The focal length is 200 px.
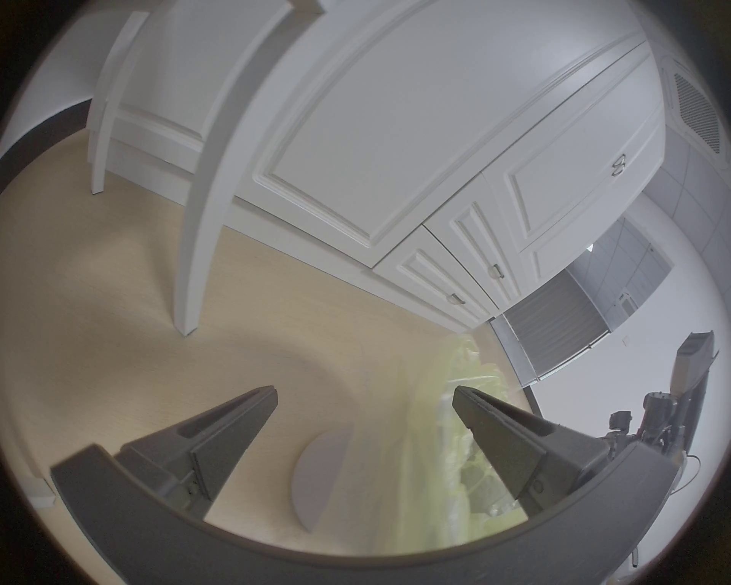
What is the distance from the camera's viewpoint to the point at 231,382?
0.223 metres

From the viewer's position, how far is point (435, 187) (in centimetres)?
37.9

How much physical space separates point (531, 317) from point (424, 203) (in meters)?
6.392

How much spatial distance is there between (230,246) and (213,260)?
0.192 feet

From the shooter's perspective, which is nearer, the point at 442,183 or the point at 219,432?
the point at 219,432

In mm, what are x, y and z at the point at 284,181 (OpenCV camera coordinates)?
(-151, -211, 323)

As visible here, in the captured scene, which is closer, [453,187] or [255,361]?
[255,361]

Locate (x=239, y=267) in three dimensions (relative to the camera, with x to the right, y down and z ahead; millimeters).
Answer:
(-244, -51, 343)

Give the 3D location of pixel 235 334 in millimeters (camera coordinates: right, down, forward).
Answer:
(-200, 64, 267)

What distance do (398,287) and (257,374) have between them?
0.480 meters

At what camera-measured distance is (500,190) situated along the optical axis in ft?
1.283

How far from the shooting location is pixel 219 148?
8.4 centimetres

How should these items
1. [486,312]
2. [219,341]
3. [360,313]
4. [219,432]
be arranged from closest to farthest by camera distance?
[219,432] < [219,341] < [360,313] < [486,312]

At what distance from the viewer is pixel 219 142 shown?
82 mm

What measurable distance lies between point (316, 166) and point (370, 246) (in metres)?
0.227

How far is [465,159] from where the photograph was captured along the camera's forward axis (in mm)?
331

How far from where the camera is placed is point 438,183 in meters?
0.372

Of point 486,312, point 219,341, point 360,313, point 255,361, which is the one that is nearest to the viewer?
point 219,341

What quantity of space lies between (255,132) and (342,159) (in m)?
0.267

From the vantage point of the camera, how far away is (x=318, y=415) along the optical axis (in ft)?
0.930

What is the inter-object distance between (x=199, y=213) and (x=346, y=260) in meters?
0.408

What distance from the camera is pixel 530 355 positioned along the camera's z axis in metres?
4.161

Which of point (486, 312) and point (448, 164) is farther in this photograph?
point (486, 312)
